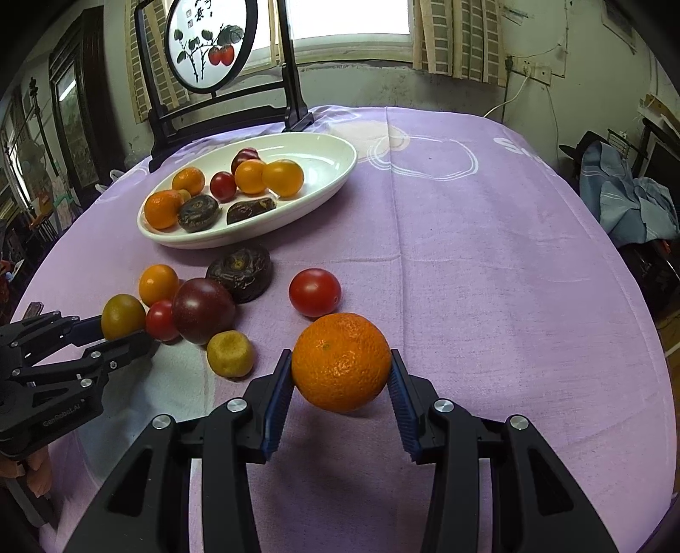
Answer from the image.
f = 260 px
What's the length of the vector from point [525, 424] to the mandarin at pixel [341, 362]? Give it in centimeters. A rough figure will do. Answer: 7
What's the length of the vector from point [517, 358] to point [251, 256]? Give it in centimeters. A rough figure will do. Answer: 18
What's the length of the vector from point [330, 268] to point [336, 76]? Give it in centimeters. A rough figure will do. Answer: 102
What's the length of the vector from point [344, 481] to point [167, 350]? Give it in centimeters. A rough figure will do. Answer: 14
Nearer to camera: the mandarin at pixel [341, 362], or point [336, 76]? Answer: mandarin at pixel [341, 362]
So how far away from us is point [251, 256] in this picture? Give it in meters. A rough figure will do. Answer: 0.17
